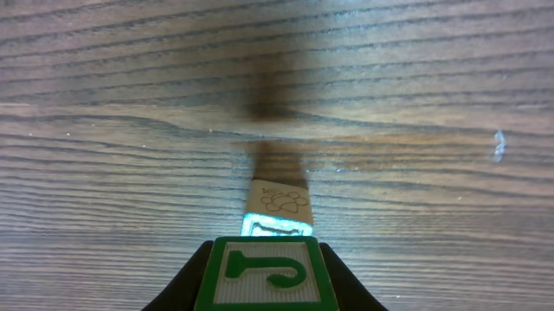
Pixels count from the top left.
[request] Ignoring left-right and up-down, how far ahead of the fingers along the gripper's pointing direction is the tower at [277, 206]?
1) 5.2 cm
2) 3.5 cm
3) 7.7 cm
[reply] 2
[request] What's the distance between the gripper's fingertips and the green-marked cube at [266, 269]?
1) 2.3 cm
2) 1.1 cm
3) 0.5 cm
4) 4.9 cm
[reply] 1
